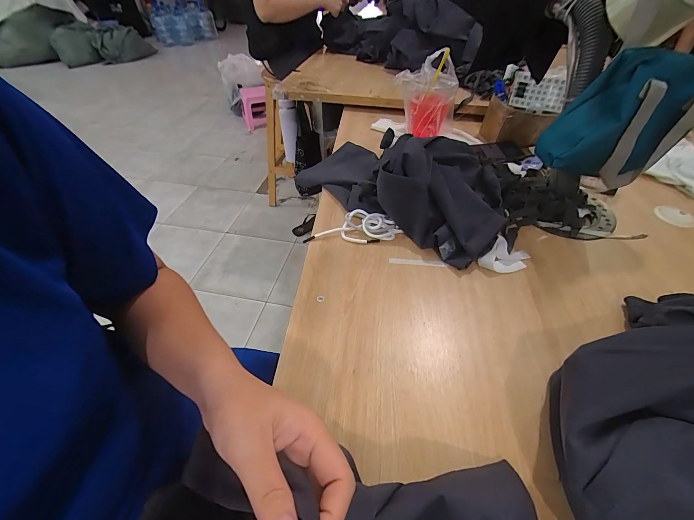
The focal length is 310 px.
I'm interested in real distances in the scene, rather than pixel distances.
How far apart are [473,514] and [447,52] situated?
32.61 inches

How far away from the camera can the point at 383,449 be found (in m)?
0.326

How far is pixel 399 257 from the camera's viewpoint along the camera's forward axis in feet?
1.723

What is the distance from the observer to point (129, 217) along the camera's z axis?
29.1 cm

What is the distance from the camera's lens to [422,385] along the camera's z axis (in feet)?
1.232

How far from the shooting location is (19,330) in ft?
0.585

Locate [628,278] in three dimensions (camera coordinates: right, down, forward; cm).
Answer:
(45.8, 3.0, 49.8)

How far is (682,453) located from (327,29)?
5.436 feet

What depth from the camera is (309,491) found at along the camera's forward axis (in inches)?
7.12

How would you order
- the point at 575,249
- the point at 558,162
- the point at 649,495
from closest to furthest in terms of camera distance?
the point at 649,495, the point at 558,162, the point at 575,249

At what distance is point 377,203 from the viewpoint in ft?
1.882

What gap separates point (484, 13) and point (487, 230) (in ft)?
1.442

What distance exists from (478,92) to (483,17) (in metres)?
0.398

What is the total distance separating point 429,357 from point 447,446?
0.102 meters

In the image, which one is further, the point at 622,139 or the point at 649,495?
the point at 622,139

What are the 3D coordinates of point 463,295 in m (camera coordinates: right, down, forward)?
(0.178, 0.054, 0.466)

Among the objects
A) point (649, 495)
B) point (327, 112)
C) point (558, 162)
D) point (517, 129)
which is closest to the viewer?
point (649, 495)

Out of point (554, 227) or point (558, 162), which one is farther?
point (554, 227)

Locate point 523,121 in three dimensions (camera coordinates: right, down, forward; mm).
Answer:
(430, -339, 745)

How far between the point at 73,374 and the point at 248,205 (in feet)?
5.822

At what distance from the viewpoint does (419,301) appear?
45.9cm

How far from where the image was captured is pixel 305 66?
119.9 cm

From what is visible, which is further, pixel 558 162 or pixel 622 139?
pixel 558 162
